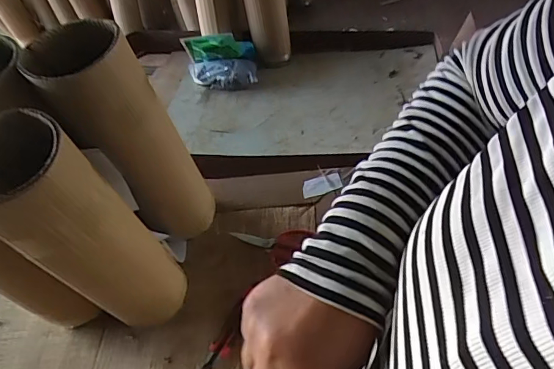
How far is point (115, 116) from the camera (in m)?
0.640
